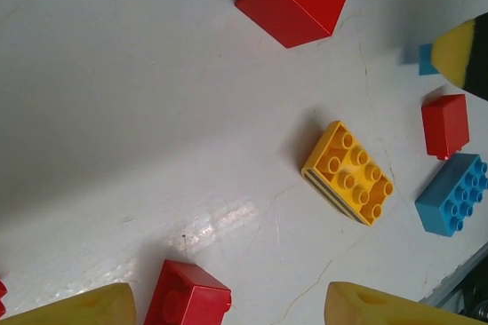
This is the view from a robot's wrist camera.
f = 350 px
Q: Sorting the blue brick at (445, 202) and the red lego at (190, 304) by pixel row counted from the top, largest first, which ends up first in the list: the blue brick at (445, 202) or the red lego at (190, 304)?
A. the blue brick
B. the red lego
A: B
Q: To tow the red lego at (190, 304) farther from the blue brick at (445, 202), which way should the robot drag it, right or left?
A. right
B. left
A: B
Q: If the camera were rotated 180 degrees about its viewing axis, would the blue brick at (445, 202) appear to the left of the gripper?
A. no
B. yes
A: B
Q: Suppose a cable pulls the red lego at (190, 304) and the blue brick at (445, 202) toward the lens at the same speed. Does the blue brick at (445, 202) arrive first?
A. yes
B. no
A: B
